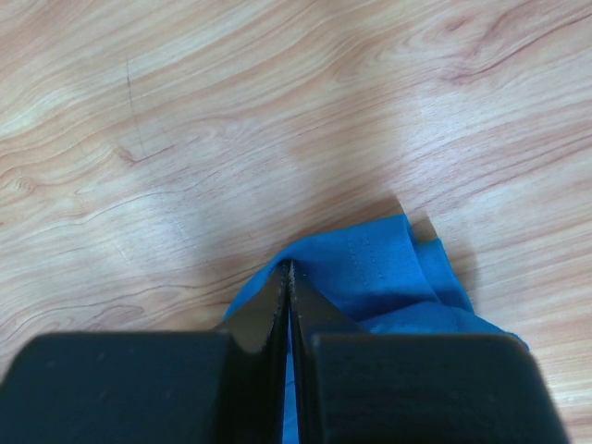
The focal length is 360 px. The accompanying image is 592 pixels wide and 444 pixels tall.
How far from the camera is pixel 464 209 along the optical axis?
0.419 ft

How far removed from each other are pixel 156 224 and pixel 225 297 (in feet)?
0.145

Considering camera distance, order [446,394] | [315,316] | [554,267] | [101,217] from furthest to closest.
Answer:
[101,217], [554,267], [315,316], [446,394]

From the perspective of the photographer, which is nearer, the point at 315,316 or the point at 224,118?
the point at 315,316

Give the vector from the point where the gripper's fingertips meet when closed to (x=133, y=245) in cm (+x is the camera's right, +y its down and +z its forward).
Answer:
(-7.0, -0.9, 1.0)

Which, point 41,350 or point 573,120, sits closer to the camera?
point 41,350

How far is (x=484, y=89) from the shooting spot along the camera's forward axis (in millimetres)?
111

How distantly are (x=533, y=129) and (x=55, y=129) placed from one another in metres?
0.174

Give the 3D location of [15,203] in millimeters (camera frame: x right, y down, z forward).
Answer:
(-126, -8, 161)

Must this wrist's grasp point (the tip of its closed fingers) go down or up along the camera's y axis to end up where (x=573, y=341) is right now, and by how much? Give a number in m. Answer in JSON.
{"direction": "down", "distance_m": 0.029}

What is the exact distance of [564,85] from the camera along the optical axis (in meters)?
0.107

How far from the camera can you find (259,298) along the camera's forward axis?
10.1 cm

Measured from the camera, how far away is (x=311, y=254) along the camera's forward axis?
0.141 m

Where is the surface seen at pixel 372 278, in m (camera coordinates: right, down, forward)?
(0.031, 0.023, 0.138)

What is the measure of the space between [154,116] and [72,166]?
4.6cm

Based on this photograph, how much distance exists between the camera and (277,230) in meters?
0.144

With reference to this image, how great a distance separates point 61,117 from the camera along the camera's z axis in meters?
0.139

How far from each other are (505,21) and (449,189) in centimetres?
5.3

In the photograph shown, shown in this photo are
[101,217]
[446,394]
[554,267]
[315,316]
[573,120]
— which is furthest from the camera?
[101,217]

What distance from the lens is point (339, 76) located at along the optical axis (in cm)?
11.7

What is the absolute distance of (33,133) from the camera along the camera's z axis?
5.68 inches

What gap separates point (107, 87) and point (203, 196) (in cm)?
5.3

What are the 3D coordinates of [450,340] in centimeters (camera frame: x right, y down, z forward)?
(1.5, 1.1, 3.3)

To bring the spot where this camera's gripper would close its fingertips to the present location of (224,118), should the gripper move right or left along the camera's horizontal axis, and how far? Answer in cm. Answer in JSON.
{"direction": "left", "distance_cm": 2.3}

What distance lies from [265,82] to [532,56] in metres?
0.082

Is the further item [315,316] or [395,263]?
[395,263]

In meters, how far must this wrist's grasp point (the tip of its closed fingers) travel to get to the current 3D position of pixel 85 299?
0.109
